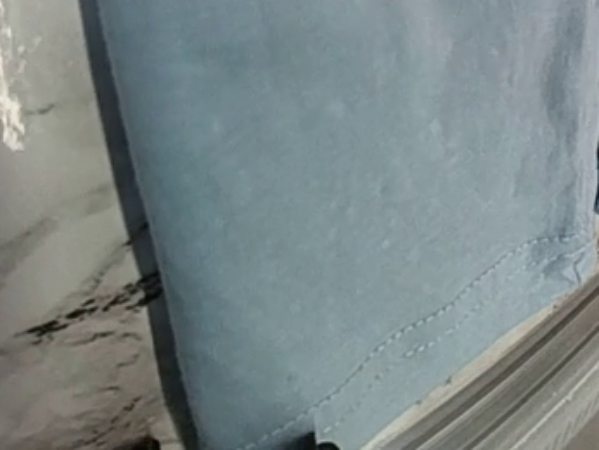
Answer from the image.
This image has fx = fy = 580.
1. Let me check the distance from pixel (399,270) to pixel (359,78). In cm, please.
4.2 cm
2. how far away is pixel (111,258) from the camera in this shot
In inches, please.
3.0 in
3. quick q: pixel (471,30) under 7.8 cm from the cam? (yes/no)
no
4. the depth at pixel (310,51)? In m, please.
0.083 m
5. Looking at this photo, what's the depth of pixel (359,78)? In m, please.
0.091 m
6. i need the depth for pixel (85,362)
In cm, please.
8.0 cm
